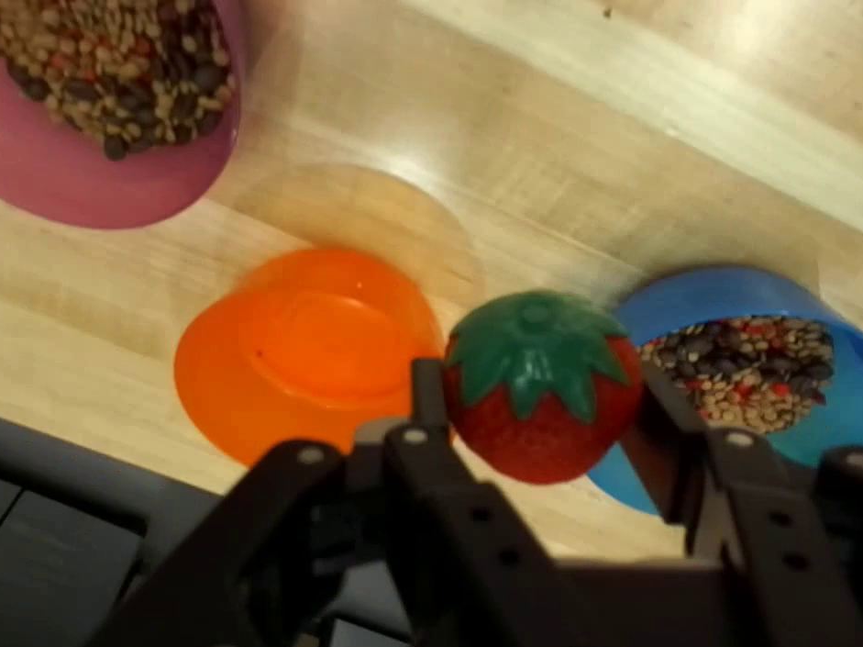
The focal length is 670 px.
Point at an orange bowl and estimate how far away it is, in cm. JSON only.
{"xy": [315, 344], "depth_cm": 32.1}
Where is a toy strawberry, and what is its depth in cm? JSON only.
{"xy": [542, 440], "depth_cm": 13.8}
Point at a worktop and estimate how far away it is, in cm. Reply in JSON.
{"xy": [608, 147], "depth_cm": 24.6}
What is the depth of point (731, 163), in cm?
24.5
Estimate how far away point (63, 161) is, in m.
0.250
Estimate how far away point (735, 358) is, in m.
0.279
